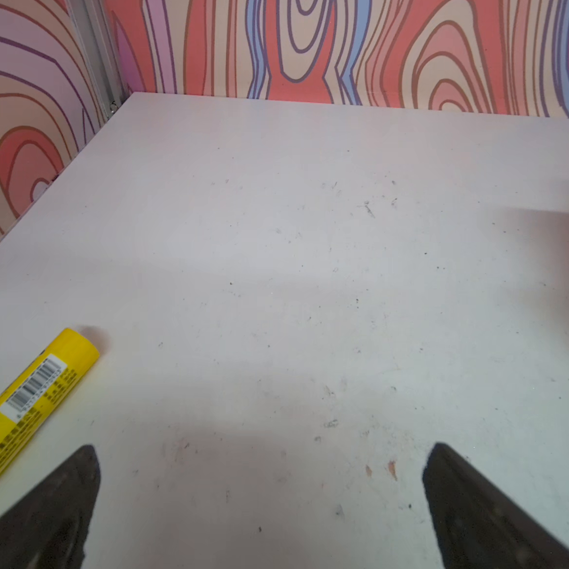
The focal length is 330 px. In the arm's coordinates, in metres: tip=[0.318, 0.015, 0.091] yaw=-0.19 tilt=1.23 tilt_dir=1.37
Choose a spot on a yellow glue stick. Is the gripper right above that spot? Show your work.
Yellow glue stick: at (1, 428)
Going straight down, the gripper lands at: (255, 525)
Error right in the picture ≈ -0.124 m
Error up in the picture ≈ 0.034 m
Picture right, in the arm's axes = (cos(yaw), sin(yaw)) = (cos(-0.19), sin(-0.19)) = (0.982, -0.189)
Picture up, in the arm's axes = (-sin(yaw), cos(yaw)) = (0.189, 0.982)
Move = error right * picture right + error up * picture up = -0.124 * (0.982, -0.189) + 0.034 * (0.189, 0.982) = (-0.115, 0.057) m
Goal = tip + move = (0.318, 0.015) + (-0.115, 0.057) = (0.203, 0.072) m
Length of the move = sqrt((-0.115)^2 + 0.057^2) = 0.128 m
Lined up (within 0.02 m)? 0.128 >= 0.02, so no
